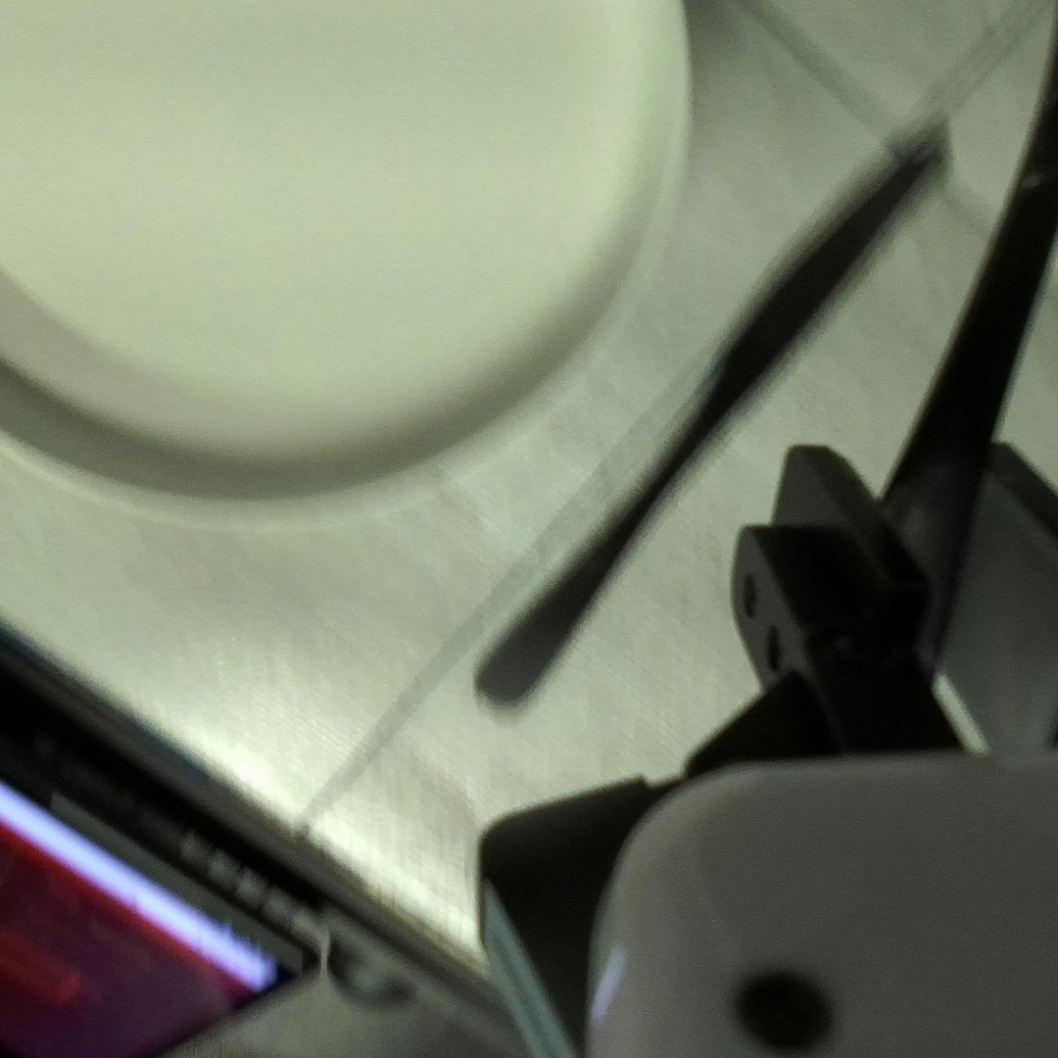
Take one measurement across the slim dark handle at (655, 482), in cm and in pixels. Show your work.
Actual size ≈ 23.6 cm
Edge pixels: (489, 697), (929, 131)
Size in pixels = √((929 − 489)² + (697 − 131)²) = 717 px
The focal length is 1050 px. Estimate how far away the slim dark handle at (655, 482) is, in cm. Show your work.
Depth = focal length × actual size ÷ size in pixels = 1050 × 23.6 ÷ 717 = 34.6 cm
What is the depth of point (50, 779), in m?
0.350
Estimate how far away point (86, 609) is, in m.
0.347
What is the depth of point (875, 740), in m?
0.102
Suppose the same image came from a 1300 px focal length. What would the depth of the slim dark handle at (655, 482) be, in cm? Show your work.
Depth = focal length × actual size ÷ size in pixels = 1300 × 23.6 ÷ 717 = 42.8 cm
